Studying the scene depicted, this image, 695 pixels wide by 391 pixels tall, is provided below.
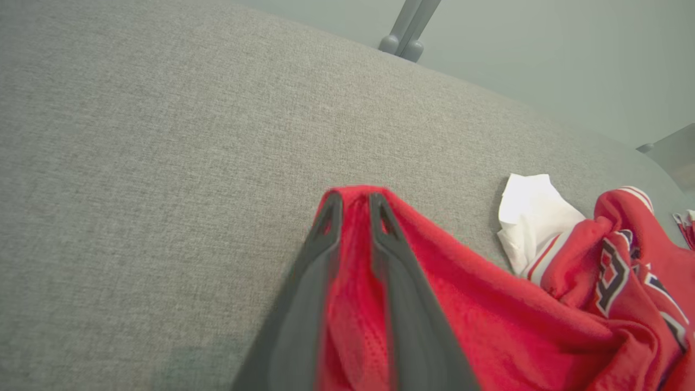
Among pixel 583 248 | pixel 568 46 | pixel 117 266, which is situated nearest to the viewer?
pixel 117 266

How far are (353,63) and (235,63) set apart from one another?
112 millimetres

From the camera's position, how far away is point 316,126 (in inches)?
7.84

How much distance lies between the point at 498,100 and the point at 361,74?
0.189m

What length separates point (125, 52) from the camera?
0.180 meters

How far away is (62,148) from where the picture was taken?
138mm

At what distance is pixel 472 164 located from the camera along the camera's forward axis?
0.235m

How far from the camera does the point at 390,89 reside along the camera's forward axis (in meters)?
0.256

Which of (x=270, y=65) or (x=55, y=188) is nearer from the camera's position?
(x=55, y=188)

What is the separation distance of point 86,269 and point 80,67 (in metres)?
0.138

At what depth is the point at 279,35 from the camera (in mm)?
249

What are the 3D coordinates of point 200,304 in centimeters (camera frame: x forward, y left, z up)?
(12.6, 7.1, -5.7)

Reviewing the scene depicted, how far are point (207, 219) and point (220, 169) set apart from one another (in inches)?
1.29

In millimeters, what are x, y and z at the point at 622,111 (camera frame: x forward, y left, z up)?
(747, -819, 228)

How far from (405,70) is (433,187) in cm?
15.3

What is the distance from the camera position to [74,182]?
0.132 meters

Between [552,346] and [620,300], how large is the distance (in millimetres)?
55

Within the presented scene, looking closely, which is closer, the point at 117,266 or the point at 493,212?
the point at 117,266

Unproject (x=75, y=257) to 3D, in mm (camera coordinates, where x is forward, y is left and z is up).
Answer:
(118, 128, -33)

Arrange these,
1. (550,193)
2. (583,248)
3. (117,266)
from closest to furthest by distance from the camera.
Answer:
(117,266) < (583,248) < (550,193)

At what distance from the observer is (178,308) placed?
12.2 centimetres

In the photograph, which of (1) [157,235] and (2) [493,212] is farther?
(2) [493,212]

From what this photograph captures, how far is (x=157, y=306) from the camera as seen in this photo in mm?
120
